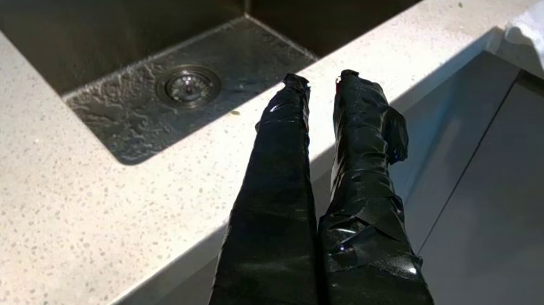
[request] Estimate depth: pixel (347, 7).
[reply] 76.0 centimetres
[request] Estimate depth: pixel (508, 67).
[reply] 62.5 centimetres
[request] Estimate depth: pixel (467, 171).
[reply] 77.2 centimetres
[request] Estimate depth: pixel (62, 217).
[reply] 35.5 centimetres
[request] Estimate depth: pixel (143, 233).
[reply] 34.9 centimetres
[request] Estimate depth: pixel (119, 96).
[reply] 77.0 centimetres
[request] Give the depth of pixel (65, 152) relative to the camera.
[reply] 40.1 centimetres
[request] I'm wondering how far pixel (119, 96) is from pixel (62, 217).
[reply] 45.2 centimetres
